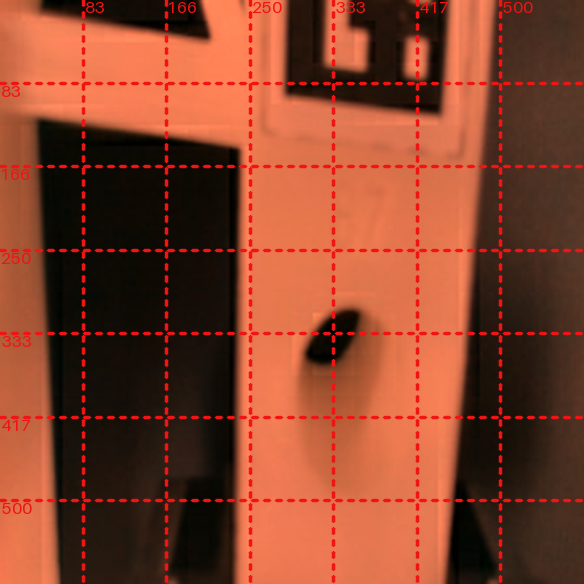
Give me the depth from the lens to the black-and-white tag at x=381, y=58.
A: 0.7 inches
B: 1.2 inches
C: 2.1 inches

C

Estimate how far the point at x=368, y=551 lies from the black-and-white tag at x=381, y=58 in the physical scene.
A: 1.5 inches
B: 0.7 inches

A

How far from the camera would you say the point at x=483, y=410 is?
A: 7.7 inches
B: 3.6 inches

B

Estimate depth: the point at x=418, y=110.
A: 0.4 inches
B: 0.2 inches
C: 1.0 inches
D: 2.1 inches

D

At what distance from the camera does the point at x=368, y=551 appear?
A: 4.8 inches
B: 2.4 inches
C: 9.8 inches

B

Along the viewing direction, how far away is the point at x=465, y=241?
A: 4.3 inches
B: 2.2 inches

B

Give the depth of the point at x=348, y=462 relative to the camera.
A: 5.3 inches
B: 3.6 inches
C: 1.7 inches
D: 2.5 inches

D

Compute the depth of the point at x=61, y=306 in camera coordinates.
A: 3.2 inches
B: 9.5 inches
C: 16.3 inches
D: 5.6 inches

A

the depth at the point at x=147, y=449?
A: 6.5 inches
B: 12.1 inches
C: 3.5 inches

C

